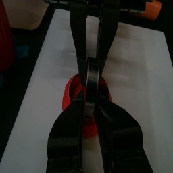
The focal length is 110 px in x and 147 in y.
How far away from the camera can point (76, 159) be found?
0.07 m

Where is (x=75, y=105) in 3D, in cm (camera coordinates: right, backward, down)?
(-1.1, -10.4, 1.4)

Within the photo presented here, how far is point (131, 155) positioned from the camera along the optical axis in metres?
0.07

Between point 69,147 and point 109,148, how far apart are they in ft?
0.16

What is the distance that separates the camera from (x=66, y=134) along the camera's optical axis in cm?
7.4

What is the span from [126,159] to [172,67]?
213mm

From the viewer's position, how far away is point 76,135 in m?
0.07

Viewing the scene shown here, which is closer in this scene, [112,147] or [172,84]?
[112,147]

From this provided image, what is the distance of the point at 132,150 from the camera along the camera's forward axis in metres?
0.07

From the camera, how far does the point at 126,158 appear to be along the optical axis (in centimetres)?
6.8

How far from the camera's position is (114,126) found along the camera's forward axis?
3.08 inches

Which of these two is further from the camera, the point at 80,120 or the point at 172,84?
the point at 172,84

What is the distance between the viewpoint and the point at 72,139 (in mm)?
71

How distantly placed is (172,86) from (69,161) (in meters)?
0.21

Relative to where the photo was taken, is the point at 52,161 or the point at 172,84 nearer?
the point at 52,161

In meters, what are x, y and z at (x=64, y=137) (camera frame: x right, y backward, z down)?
(-0.015, -0.072, 0.026)

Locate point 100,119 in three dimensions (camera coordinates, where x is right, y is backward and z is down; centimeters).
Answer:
(1.4, -10.0, 2.3)

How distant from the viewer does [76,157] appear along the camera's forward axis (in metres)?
0.07

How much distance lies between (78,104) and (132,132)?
54mm
